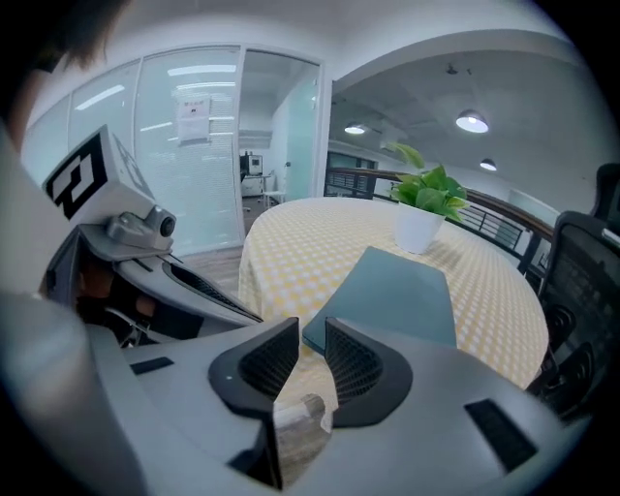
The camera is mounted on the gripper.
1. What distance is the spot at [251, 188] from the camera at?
3826 millimetres.
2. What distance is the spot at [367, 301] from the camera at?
158 millimetres.
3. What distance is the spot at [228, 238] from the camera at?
1654 millimetres.
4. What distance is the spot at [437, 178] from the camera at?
195 millimetres.
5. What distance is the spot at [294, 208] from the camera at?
539 millimetres.
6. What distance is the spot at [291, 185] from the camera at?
2397 millimetres.
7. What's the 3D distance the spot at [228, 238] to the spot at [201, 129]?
1242 millimetres.
